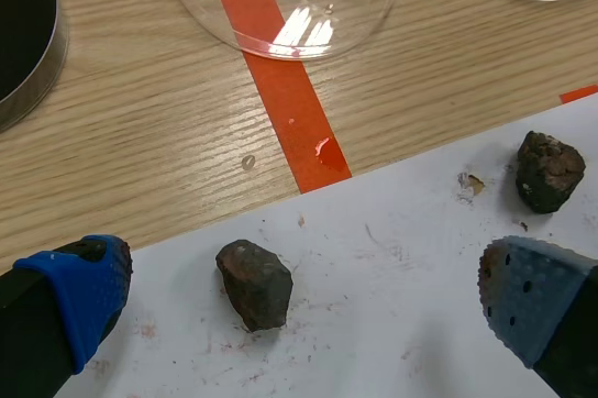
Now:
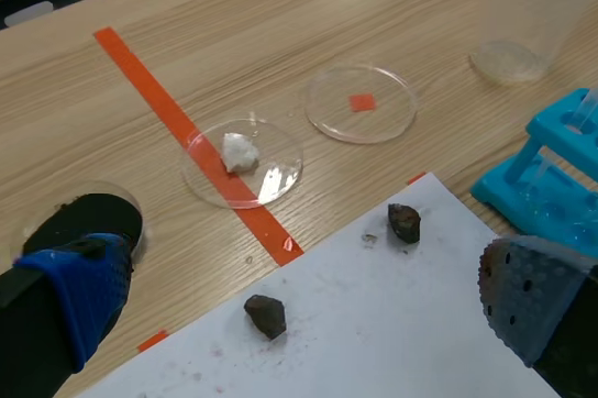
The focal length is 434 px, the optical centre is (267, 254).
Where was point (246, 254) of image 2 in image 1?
[246, 150]
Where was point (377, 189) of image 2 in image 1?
[508, 93]
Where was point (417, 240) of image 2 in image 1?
[552, 210]
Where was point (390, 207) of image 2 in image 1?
[536, 139]
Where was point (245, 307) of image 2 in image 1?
[219, 261]
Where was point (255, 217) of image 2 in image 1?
[280, 80]
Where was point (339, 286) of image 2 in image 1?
[395, 258]
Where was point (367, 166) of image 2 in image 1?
[504, 43]
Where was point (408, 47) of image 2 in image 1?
out of view
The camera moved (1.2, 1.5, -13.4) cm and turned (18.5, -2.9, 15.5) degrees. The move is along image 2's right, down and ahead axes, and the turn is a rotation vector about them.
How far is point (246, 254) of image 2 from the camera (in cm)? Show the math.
In image 1: (246, 150)
Lens distortion: small
Without the rotation = (246, 150) rotated by (-18.5, 2.9, -15.5) degrees = (260, 297)
Parallax in y = 297 - 254 = 43 px
Pixels from centre = 297 - 254 = 43 px
Depth = (focal length · move down - pixels from centre · move ahead) / parallax = (434 · 1.5 - 43 · (-13.4)) / 43 = (651 - (-576.2)) / 43 = 1227.2 / 43 = 28.5 cm
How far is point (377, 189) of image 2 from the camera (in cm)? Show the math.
In image 1: (508, 93)
Lens distortion: small
Without the rotation = (508, 93) rotated by (-18.5, 2.9, -15.5) degrees = (484, 180)
Parallax in x = 484 - 377 = 107 px
Pixels from centre = 484 - 267 = 217 px
Depth = (focal length · move right - pixels from centre · move ahead) / parallax = (434 · 1.2 - 217 · (-13.4)) / 107 = (520.8 - (-2907.8)) / 107 = 3428.6 / 107 = 32.0 cm
